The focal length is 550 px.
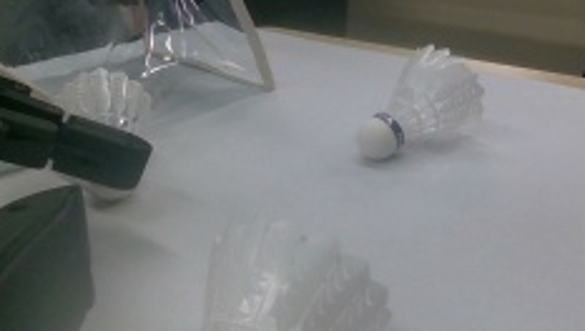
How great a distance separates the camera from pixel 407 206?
0.932 feet

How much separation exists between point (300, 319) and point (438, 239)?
11.9cm

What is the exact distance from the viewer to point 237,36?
1.437 feet

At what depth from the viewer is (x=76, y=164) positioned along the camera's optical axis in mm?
247

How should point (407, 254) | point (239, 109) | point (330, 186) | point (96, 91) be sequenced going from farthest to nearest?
point (239, 109)
point (96, 91)
point (330, 186)
point (407, 254)

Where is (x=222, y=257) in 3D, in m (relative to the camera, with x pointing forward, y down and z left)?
(0.169, 0.028, 0.022)

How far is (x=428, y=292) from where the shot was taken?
0.221 m

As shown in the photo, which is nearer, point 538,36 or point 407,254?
point 407,254

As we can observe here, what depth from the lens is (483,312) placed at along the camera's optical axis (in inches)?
8.20

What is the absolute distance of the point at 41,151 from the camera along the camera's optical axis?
9.21 inches

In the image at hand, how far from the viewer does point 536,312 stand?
20.7cm

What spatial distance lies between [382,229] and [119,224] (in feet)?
0.442

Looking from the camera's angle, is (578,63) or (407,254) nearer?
(407,254)

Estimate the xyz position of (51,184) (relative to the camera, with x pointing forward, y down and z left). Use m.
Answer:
(0.329, 0.011, 0.145)

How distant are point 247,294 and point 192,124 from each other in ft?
0.877

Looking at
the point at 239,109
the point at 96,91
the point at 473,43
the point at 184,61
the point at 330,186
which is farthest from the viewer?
the point at 473,43

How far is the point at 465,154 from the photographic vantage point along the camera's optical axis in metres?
0.335

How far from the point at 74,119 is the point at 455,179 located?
202mm

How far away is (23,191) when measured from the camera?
1.057 feet

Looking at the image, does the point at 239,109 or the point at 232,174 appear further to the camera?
the point at 239,109

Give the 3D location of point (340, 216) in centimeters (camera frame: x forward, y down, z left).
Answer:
(27.8, 2.6, -2.4)

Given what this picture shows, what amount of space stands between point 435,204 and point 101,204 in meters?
0.182

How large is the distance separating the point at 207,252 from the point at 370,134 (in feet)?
0.411
